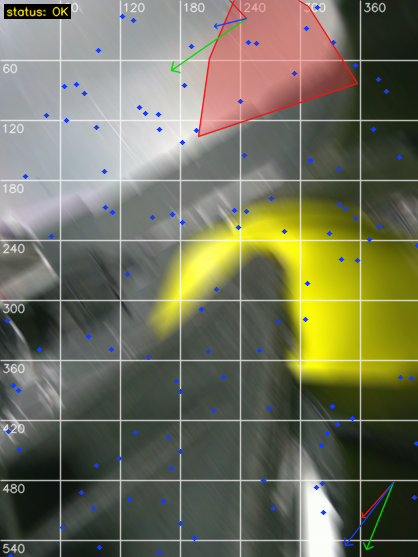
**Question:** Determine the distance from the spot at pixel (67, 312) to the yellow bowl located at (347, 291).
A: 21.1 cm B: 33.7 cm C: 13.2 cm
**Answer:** B

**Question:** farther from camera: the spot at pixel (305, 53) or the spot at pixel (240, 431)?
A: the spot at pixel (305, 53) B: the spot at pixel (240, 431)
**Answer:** A

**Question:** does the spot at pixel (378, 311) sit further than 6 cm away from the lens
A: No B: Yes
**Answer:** B

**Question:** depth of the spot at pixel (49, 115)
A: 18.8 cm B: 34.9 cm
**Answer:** B

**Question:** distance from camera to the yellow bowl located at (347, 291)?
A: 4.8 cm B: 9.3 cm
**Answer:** B

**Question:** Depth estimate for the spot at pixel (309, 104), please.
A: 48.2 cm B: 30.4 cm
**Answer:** B

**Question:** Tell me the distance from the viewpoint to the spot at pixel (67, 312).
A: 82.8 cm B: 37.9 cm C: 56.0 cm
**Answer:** B

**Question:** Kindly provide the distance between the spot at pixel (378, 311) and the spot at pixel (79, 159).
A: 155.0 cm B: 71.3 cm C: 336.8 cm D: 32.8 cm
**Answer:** D

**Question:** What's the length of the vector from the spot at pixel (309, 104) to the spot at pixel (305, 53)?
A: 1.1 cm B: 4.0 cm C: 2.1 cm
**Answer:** B

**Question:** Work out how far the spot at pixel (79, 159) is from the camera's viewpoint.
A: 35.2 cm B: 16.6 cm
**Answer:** A

